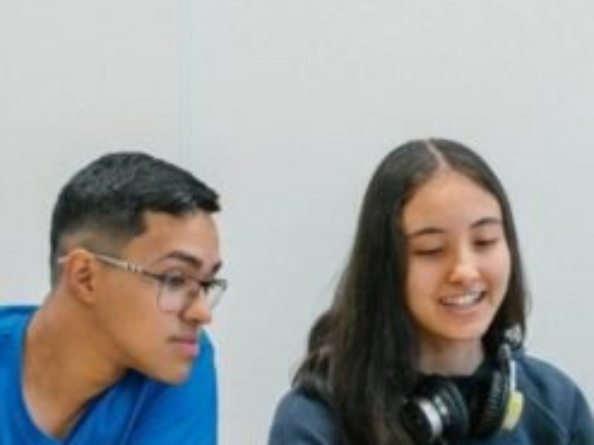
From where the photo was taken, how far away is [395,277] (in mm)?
2321

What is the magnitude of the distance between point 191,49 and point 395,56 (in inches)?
16.3

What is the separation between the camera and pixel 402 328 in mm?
2309

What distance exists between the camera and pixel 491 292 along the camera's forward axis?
229cm

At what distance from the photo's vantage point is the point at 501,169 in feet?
11.3

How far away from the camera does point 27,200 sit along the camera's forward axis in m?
3.57

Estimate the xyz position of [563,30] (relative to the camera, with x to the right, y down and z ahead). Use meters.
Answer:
(0.54, -0.39, 3.43)

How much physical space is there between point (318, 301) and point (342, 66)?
48cm

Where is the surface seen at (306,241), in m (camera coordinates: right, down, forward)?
(0.02, 0.04, 3.49)

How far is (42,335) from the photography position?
2.55 meters

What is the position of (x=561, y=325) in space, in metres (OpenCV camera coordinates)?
(0.53, 0.21, 3.42)

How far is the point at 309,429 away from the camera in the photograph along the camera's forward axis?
7.49ft

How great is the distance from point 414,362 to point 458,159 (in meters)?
0.28

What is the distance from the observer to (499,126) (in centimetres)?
344

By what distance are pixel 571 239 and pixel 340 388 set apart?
4.03 feet

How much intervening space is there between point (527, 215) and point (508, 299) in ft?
3.43

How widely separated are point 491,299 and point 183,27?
140cm

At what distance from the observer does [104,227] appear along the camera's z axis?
250 cm
